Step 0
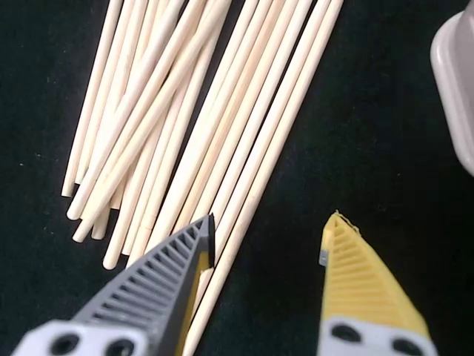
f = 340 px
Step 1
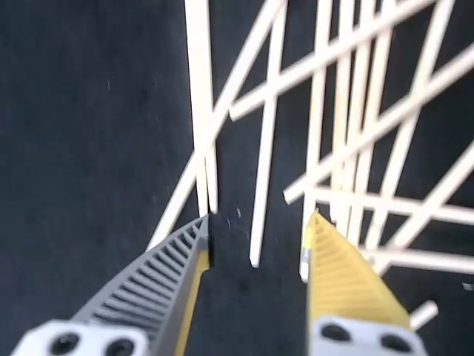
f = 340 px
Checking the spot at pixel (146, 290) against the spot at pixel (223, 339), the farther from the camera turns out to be the spot at pixel (223, 339).
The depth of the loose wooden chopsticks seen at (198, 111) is 17.5 cm.
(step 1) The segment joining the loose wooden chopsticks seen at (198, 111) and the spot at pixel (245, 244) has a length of 7.8 cm.
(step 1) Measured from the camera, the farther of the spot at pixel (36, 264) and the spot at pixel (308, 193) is the spot at pixel (36, 264).
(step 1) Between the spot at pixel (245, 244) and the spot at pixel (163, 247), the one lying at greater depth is the spot at pixel (245, 244).
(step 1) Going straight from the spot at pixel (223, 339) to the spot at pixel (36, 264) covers 13.2 cm.
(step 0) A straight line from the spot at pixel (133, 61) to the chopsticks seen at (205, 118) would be 4.8 cm long.
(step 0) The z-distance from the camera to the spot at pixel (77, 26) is 18.2 cm.
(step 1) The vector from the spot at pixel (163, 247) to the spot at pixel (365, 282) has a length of 6.2 cm.
